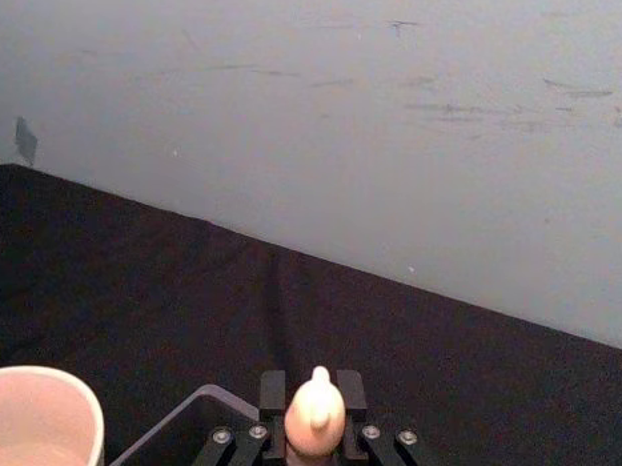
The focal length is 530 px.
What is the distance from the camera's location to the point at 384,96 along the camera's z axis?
41.5 cm

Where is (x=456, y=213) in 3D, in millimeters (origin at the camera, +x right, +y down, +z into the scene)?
(115, -16, 424)

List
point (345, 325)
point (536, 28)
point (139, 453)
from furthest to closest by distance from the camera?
point (345, 325) → point (536, 28) → point (139, 453)

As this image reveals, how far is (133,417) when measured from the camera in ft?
1.14

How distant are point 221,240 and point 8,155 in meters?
0.49

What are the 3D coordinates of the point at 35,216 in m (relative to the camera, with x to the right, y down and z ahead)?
(-0.343, -0.021, 0.633)

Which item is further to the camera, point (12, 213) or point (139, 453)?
point (12, 213)

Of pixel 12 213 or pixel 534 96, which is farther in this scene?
pixel 12 213

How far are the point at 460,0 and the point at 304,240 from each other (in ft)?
0.86

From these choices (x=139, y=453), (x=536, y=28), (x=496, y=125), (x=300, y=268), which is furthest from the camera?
(x=300, y=268)

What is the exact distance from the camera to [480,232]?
419 millimetres

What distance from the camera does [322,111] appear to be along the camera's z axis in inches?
17.75

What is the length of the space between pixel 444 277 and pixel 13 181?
62.3 cm

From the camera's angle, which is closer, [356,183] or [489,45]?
[489,45]

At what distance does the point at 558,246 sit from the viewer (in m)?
0.39

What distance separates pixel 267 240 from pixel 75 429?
1.005 feet

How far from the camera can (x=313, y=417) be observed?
5.28 inches

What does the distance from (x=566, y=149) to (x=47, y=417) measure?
36.4cm

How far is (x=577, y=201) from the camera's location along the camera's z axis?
36.9cm

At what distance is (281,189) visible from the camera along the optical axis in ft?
1.70

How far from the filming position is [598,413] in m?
0.34

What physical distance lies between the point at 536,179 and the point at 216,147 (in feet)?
1.02

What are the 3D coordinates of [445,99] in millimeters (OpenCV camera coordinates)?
(99, -99, 388)
